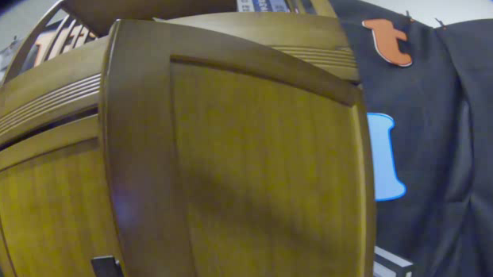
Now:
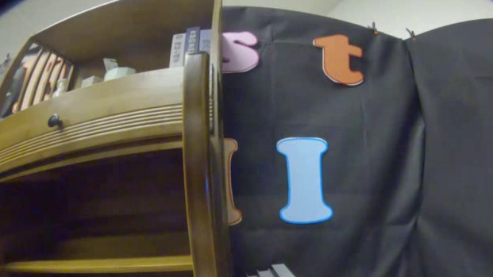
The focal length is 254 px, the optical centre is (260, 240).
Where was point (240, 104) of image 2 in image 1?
hidden
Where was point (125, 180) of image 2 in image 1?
hidden
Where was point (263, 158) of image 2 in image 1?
hidden
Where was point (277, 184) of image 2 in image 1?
hidden
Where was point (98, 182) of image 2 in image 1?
hidden
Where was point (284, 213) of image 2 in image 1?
hidden
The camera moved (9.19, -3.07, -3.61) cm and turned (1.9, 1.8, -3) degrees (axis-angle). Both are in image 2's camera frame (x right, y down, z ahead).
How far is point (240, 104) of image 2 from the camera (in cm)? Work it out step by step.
In image 1: hidden, so can't triangulate
Depth ≈ 70.6 cm
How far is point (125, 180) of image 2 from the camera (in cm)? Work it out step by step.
In image 1: hidden, so can't triangulate
Depth ≈ 61.2 cm
